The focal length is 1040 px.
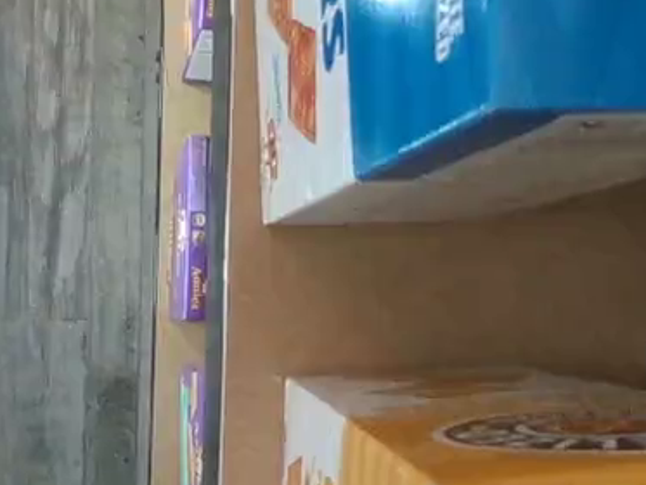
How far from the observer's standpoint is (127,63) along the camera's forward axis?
105.2 centimetres

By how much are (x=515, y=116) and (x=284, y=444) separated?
207 millimetres

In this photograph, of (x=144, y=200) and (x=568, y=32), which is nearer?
(x=568, y=32)

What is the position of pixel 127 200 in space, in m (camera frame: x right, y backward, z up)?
(-0.193, -1.043, 0.042)

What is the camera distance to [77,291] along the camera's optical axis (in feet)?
3.376

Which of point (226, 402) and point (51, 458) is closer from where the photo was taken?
point (226, 402)

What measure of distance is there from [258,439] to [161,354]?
0.670 metres

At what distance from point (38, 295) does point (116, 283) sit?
0.237 feet

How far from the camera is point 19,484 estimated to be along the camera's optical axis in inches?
39.68

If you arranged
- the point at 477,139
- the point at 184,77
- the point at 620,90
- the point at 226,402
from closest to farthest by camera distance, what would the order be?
the point at 620,90, the point at 477,139, the point at 226,402, the point at 184,77

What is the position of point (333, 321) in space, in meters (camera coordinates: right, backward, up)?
(0.003, -0.334, -0.025)

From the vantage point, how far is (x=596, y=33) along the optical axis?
0.407 feet

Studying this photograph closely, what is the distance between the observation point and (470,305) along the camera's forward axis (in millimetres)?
342

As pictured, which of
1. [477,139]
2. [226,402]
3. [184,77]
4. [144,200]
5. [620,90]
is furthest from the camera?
[144,200]

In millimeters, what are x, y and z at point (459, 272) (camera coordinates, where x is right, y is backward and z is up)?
(45, -342, -10)

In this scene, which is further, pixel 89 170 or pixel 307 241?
pixel 89 170

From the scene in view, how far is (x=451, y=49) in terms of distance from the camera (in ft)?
0.465

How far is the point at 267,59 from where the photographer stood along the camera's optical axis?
0.304 metres

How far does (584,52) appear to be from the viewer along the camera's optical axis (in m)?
0.124

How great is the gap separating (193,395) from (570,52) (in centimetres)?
77.0

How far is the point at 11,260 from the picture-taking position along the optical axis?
1.020 m

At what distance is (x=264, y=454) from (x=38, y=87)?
78.3 cm

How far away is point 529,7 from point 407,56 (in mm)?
40
